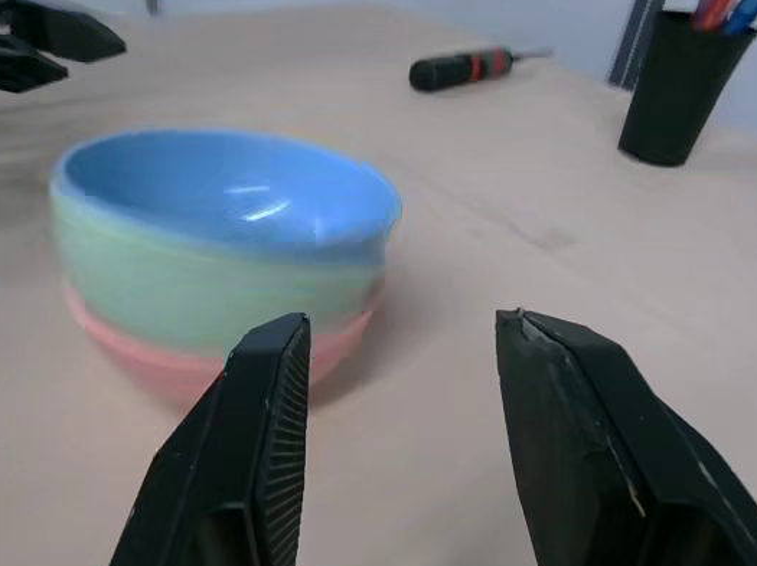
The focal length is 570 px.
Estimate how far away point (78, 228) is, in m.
0.188
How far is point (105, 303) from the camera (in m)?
0.196
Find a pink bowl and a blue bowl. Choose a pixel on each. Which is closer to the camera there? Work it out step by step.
Pink bowl: pixel (180, 376), depth ≈ 20.1 cm
Blue bowl: pixel (261, 193), depth ≈ 28.6 cm
Comparison: 20.1 < 28.6
Closer to the camera: pink bowl
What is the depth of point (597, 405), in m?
0.065
